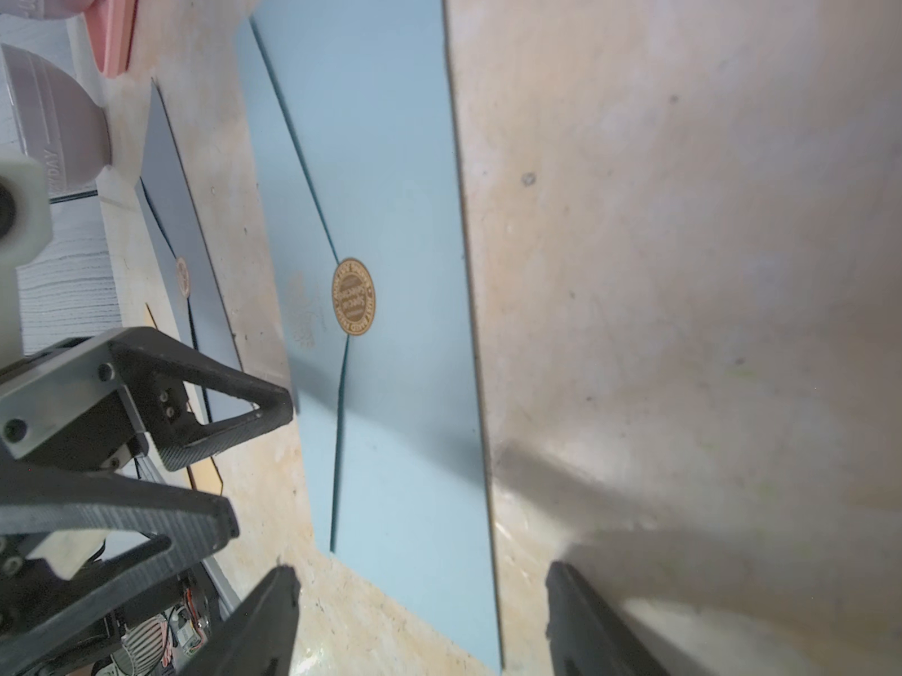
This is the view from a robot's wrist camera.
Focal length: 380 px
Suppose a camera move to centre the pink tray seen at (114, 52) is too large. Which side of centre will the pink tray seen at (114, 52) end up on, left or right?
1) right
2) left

1

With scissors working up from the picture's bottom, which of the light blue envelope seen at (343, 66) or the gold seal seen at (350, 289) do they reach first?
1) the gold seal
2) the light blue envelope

1

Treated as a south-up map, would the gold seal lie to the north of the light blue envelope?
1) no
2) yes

2

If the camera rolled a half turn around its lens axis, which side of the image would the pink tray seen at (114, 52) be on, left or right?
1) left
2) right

2

